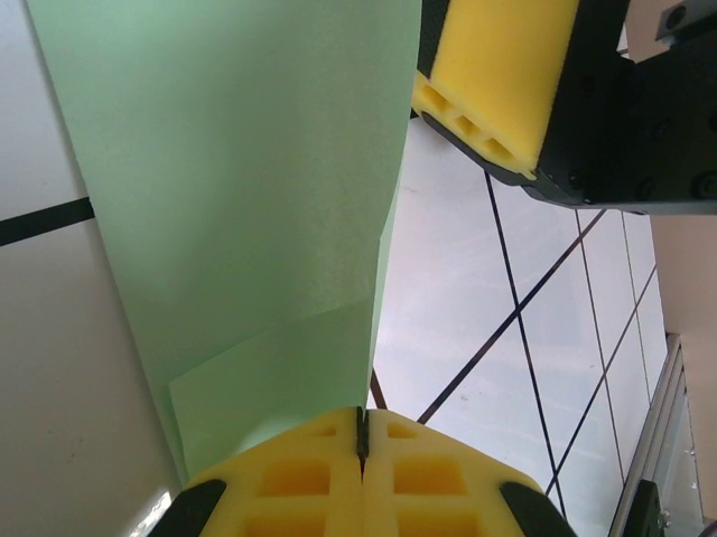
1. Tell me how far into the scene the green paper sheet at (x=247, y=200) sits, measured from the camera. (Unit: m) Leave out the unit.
0.101
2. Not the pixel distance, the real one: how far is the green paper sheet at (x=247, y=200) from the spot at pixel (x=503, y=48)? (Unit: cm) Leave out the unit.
7.8
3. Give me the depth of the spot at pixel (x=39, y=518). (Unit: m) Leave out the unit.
0.077
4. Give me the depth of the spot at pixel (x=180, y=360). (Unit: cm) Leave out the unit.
9.3
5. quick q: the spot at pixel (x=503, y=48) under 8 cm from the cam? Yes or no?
No.
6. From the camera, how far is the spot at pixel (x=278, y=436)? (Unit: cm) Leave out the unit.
7.8
